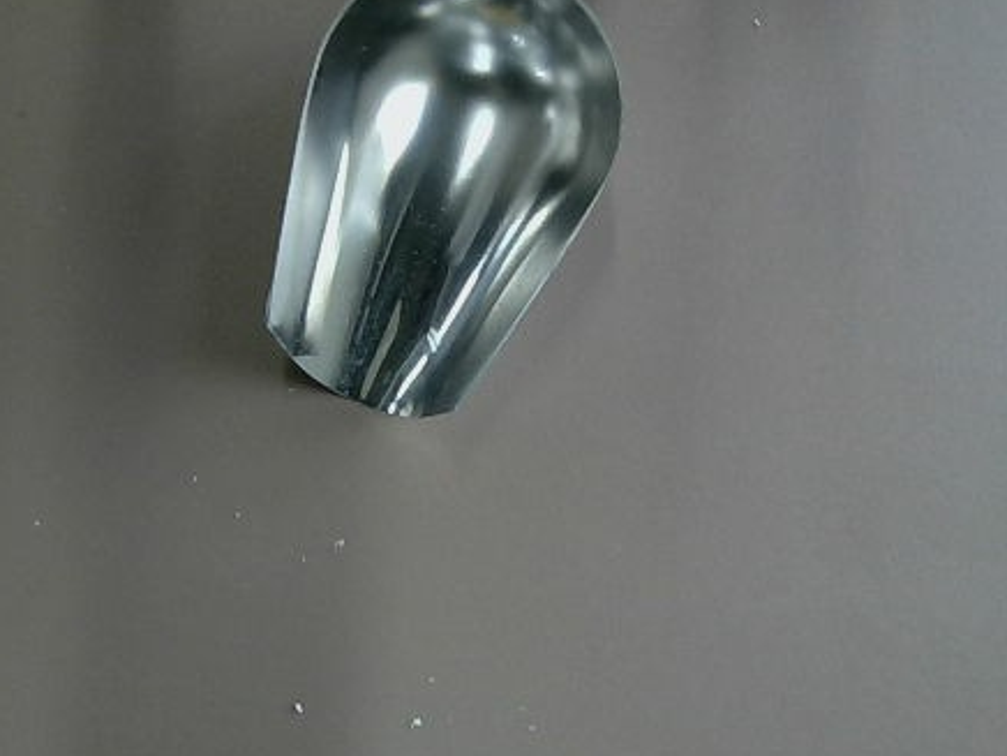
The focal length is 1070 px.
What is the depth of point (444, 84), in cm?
34.0
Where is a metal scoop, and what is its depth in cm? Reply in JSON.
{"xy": [465, 98], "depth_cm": 34.2}
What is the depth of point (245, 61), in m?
0.368
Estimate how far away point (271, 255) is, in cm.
36.4
